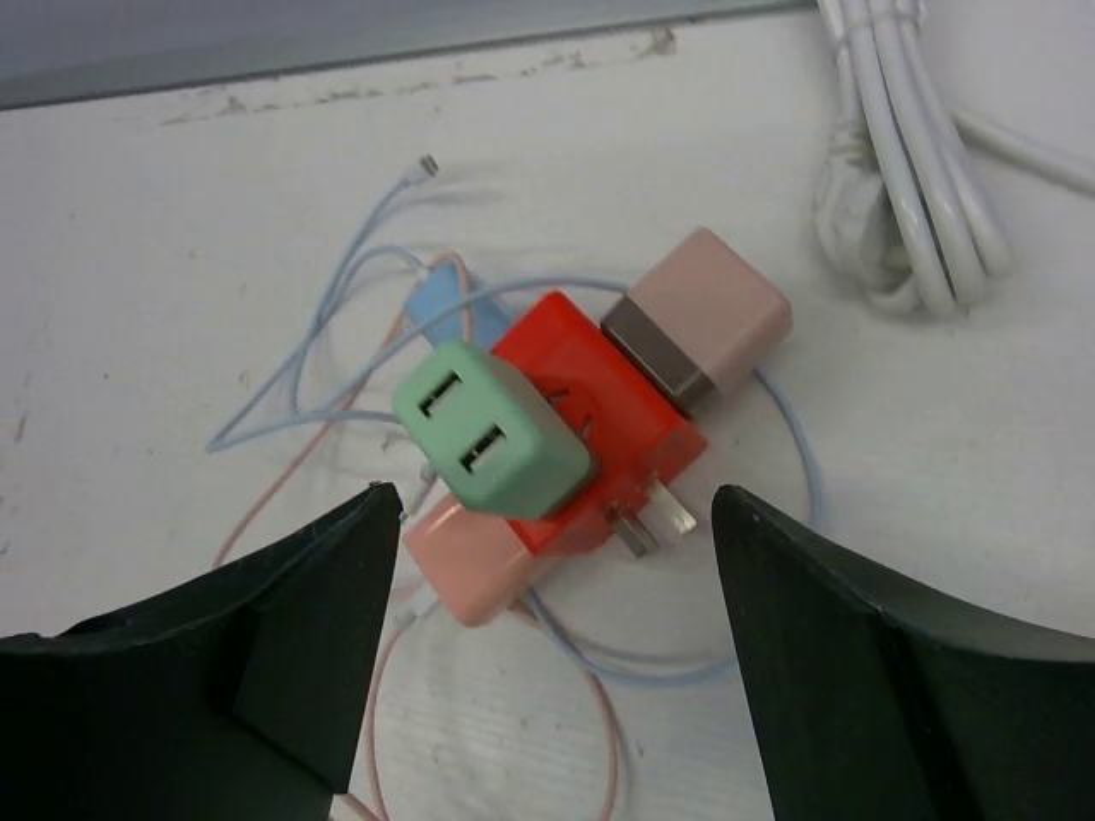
Edge to edge, how wide is the plug at (491, 437)? Report lengths in millimeters. Use a full sentence. A gripper closing on the plug at (491, 437) needs an opening of about 32 mm.
I'd like the real length of the plug at (491, 437), please. Report lengths in millimeters. Use a full sentence. The maximum extent of the plug at (491, 437) is roughly 51 mm.
i need the depth for the plug at (491, 437)
Report lengths in millimeters. Use a full sentence. The z-distance from the camera to the plug at (491, 437) is 156 mm.
